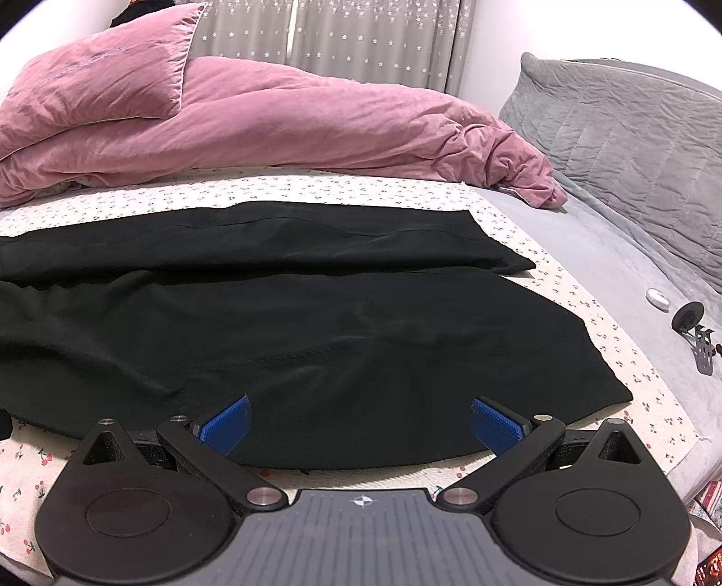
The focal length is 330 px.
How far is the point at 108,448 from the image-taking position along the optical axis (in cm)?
6.8

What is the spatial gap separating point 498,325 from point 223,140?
59.8 centimetres

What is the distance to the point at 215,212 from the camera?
0.447 meters

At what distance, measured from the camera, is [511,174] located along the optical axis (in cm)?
76.2

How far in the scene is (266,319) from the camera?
28.4cm

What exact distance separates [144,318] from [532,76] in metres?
1.748

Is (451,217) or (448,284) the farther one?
(451,217)

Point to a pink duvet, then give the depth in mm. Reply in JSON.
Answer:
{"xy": [292, 130], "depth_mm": 596}

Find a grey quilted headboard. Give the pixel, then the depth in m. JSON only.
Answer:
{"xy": [631, 157], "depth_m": 0.709}

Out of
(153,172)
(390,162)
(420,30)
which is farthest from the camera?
(420,30)

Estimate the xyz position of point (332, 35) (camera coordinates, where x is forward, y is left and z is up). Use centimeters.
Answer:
(162.9, 22.4, 185.6)

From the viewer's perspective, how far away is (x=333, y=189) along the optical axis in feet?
1.985

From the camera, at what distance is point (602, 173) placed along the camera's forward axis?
0.832 m

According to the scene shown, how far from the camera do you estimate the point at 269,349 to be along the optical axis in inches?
10.10

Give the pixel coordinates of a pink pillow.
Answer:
(103, 76)

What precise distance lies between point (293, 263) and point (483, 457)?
26.1cm

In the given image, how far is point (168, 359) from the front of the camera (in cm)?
23.1

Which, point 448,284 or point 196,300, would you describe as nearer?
point 196,300

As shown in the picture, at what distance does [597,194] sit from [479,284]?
87.2cm

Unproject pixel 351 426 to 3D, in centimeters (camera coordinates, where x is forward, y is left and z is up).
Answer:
(20.9, 1.0, -7.2)
